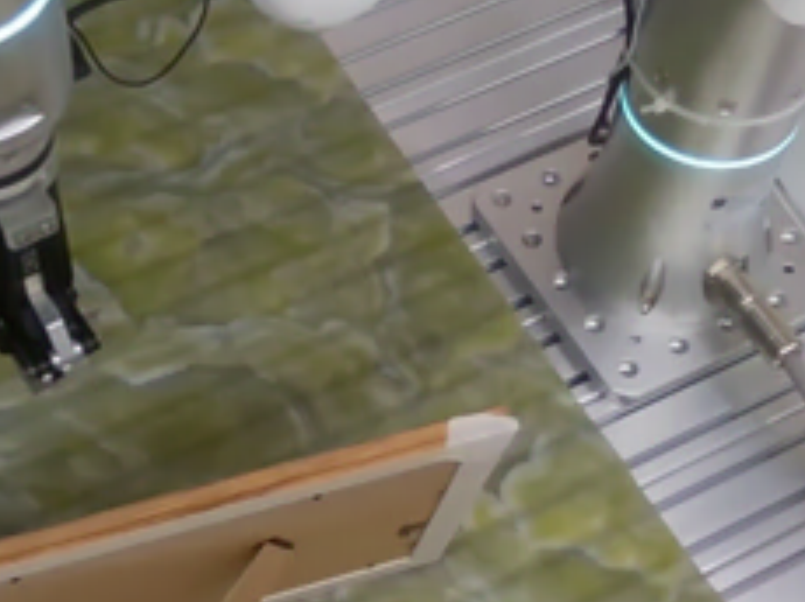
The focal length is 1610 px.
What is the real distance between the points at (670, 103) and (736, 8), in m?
0.09
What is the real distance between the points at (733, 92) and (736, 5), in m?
0.07
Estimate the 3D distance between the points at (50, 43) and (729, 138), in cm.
52.4
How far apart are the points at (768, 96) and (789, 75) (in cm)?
1.8
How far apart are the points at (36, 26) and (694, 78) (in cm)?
49.5
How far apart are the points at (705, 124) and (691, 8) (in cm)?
8.5
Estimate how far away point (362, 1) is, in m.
0.66
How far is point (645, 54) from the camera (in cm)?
105.4
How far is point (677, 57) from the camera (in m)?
1.03
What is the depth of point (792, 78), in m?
1.03
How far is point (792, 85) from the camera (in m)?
1.03
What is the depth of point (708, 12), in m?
0.99
